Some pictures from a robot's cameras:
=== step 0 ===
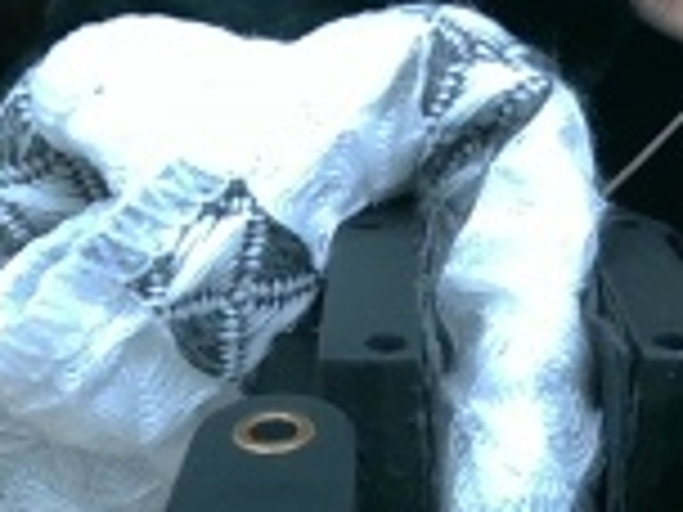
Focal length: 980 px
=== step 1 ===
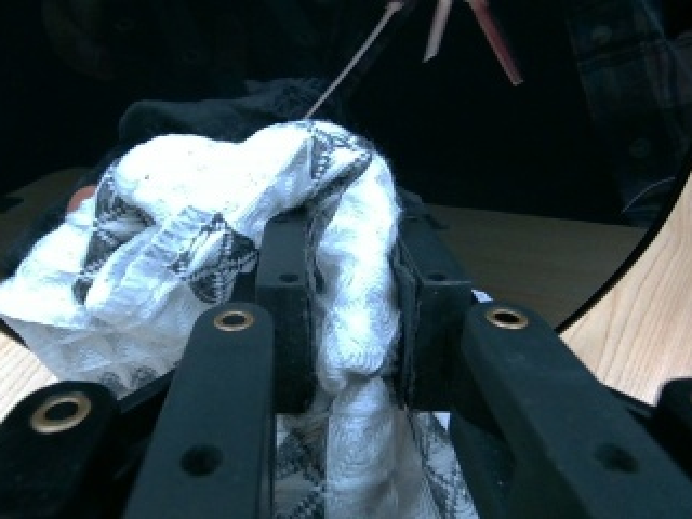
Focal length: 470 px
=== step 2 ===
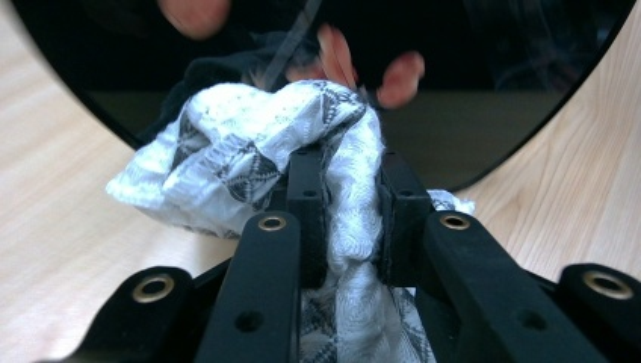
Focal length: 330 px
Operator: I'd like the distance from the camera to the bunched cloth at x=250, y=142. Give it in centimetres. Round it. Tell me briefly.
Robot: 9 centimetres or so.
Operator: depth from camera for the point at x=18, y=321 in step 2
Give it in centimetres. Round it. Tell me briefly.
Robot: Close to 14 centimetres.
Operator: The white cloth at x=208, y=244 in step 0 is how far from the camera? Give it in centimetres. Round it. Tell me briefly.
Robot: 9 centimetres.
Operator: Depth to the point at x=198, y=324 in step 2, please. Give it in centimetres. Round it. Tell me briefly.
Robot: The camera is 6 centimetres from the point at x=198, y=324 in step 2.
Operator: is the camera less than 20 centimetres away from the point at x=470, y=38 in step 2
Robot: Yes.
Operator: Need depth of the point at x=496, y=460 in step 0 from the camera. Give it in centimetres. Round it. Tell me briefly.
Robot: Looks like 8 centimetres.
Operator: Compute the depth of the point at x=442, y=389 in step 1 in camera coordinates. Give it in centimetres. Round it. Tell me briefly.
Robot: Looks like 9 centimetres.
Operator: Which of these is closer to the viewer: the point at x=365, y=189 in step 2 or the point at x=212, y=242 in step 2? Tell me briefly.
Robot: The point at x=365, y=189 in step 2, it seems.
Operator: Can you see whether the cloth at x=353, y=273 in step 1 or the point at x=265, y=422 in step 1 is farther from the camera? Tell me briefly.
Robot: My answer is the cloth at x=353, y=273 in step 1.
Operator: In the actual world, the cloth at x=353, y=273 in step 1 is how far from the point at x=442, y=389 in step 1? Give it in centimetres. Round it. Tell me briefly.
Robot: Straight line: 3 centimetres.
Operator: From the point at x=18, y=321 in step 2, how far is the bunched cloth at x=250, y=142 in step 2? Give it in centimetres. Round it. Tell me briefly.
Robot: Approximately 14 centimetres.
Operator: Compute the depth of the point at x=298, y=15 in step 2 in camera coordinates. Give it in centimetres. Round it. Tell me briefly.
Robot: Around 9 centimetres.
